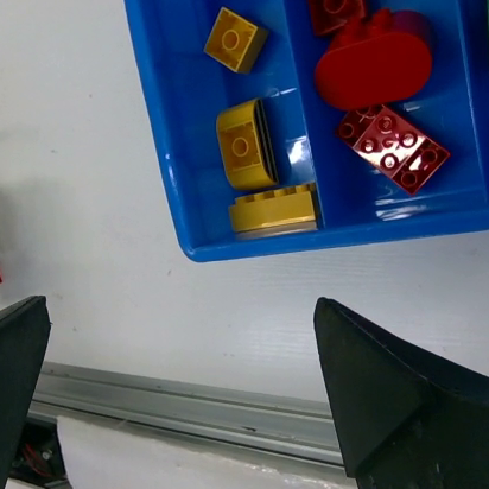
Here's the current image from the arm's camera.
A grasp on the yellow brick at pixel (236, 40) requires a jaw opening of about 3.6 cm.
